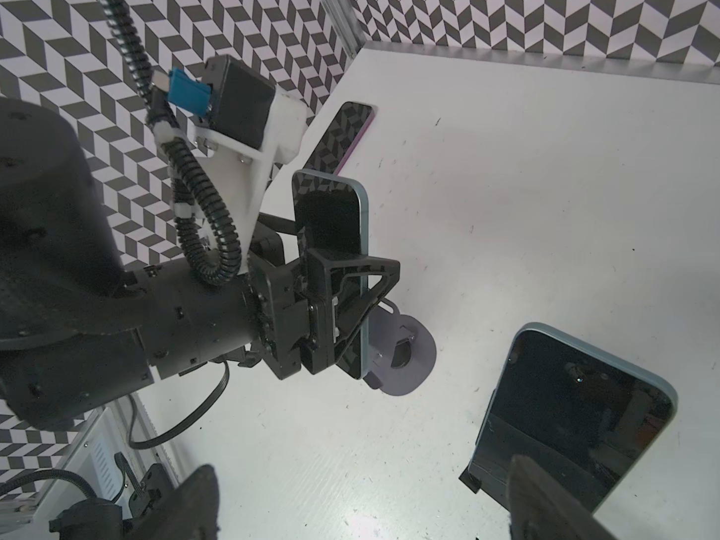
Is the surface at (245, 230) or the teal-edged phone at (348, 229) the nearer one?
Answer:
surface at (245, 230)
Work out how far the grey round phone stand at (405, 358) is from the camera's viewpoint. Report lengths in centimetres. Digits only.
Answer:
36.4
How far from the camera would you say the surface at (160, 330) is? Report lengths in centimetres. Digits only.
Answer:
15.3
Quick one: depth of the surface at (37, 8)? Report lengths in centimetres. Digits only.
Answer:
37.0
i need the depth for the surface at (619, 33)
Report lengths in centimetres. Digits only.
Answer:
38.3
